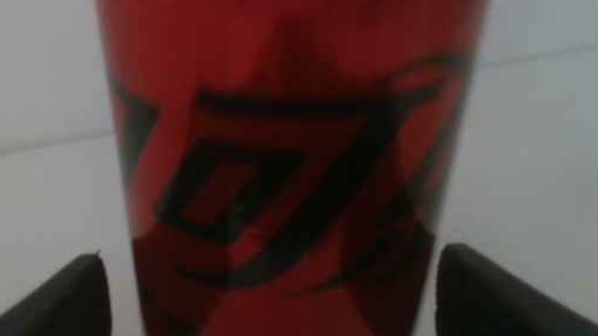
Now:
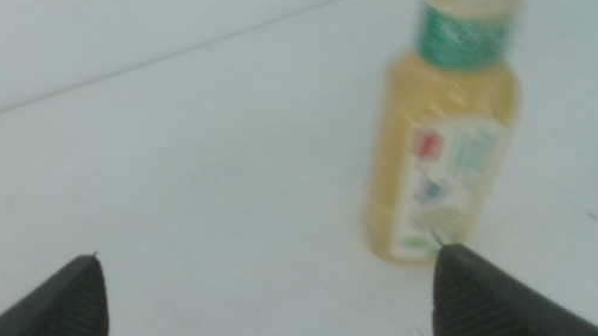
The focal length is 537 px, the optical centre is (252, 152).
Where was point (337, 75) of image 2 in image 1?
[509, 147]
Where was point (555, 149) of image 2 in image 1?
out of view
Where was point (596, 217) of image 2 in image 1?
out of view
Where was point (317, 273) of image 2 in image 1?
out of view
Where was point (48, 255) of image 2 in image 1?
out of view
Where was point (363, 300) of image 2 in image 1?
out of view
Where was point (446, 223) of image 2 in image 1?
out of view
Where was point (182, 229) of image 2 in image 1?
out of view
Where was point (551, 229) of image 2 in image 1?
out of view
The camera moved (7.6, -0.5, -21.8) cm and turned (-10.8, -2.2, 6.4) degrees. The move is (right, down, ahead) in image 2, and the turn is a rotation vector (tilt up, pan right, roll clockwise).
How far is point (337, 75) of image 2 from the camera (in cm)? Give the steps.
Same point in image 1: (509, 147)
Lens distortion: small
Without the rotation = (509, 147) rotated by (10.8, 2.2, -6.4) degrees = (534, 12)
Parallax in x = 534 - 337 = 197 px
Pixels from centre = 534 - 252 = 282 px
Depth = (focal length · move right - pixels from centre · move ahead) / parallax = (537 · 7.6 - 282 · (-21.8)) / 197 = (4081.2 - (-6147.6)) / 197 = 10228.8 / 197 = 51.9 cm
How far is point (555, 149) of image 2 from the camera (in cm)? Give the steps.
Same point in image 1: out of view, so can't triangulate
Estimated depth ≈ 43.3 cm
